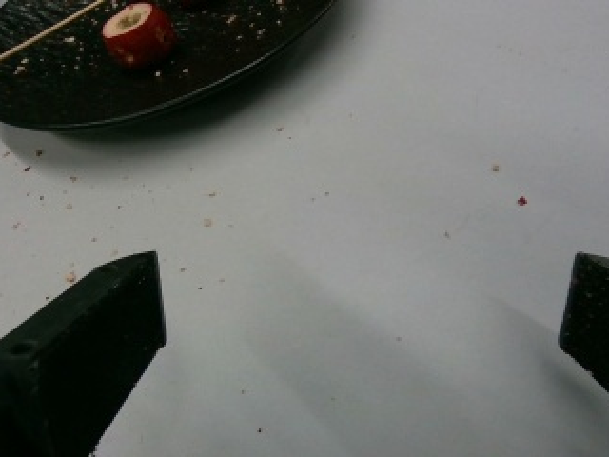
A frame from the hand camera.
**If you stretched a string from the spot at pixel (109, 252) straight to the spot at pixel (486, 311), how long would it be in m? Use a full sentence.**
Taking depth into account, the spot at pixel (109, 252) and the spot at pixel (486, 311) are 0.131m apart.

**Which one's further back, the spot at pixel (42, 174) or the spot at pixel (179, 282)? Use a full sentence.**
Between the spot at pixel (42, 174) and the spot at pixel (179, 282), the more distant from the lens is the spot at pixel (42, 174).

**Which sits in front relative to the camera, the spot at pixel (235, 296) or the spot at pixel (273, 397)? Use a full sentence.**
In the depth comparison of the spot at pixel (235, 296) and the spot at pixel (273, 397), the closer one is the spot at pixel (273, 397).

**Which of the spot at pixel (109, 252) or the spot at pixel (486, 311) is the shorter distance from the camera? Use a full sentence.**
In the depth comparison of the spot at pixel (109, 252) and the spot at pixel (486, 311), the closer one is the spot at pixel (486, 311).

**Depth reading at the spot at pixel (204, 288) in m? Use a full sentence.**
The distance from the camera to the spot at pixel (204, 288) comes out to 0.137m.

**In the actual world, the spot at pixel (179, 282) is how far from the spot at pixel (235, 296) in m? Use a full sentence.**
The distance from the spot at pixel (179, 282) to the spot at pixel (235, 296) is 0.022m.

